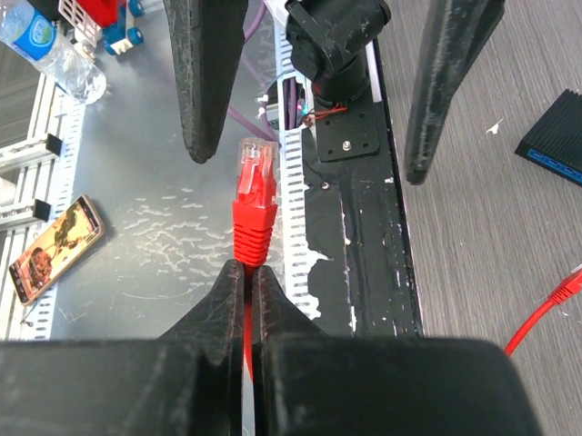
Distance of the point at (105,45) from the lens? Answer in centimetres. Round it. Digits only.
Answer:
61
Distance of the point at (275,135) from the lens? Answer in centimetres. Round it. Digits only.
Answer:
50
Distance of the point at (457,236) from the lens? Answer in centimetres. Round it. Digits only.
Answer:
40
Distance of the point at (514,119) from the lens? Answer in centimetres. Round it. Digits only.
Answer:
42
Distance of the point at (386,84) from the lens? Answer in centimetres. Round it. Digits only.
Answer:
48
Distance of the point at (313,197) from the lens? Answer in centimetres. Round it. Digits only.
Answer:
46
